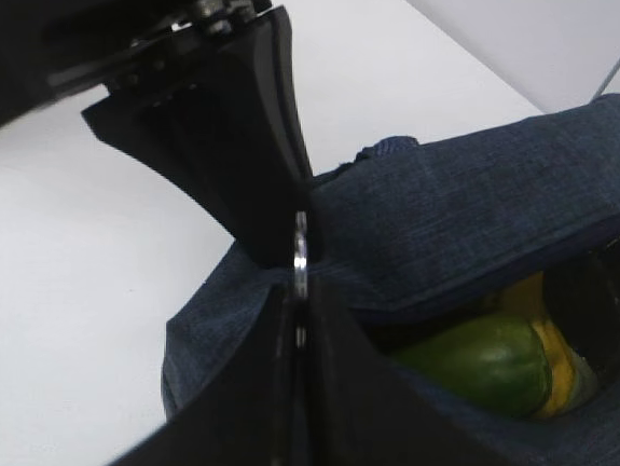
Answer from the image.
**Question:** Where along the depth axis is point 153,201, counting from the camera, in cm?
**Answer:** 41.5 cm

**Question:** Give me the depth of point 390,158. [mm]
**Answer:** 156 mm

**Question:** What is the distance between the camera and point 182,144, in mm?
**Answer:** 148 mm

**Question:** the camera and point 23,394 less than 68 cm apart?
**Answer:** Yes

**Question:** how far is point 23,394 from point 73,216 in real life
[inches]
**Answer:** 5.5 in

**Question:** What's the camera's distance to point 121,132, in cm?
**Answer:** 14.6 cm

